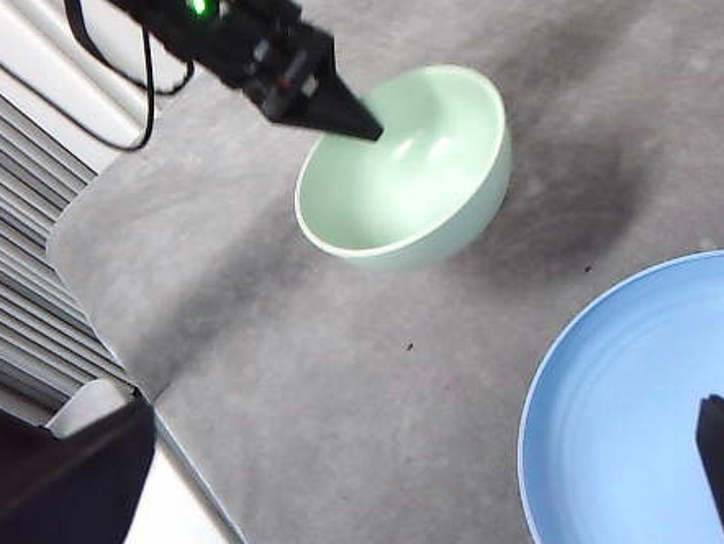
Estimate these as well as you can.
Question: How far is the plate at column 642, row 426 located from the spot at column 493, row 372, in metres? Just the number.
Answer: 0.096

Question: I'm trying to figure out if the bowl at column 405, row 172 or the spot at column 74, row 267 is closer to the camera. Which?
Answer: bowl at column 405, row 172

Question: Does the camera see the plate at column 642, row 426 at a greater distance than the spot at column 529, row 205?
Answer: no

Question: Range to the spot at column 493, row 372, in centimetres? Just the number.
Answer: 43.1

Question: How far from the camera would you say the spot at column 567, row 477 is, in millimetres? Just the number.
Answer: 361

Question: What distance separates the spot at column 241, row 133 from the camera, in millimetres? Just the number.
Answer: 729

